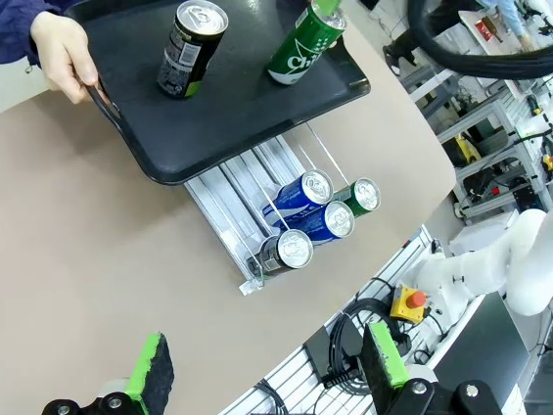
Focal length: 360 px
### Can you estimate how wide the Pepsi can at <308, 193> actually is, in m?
approximately 0.049m

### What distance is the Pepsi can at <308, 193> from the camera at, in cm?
approximately 46.9cm

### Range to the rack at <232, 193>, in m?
approximately 0.580m

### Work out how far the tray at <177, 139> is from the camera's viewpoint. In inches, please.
approximately 16.5in

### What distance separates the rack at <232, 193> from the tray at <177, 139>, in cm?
approximately 17.9cm

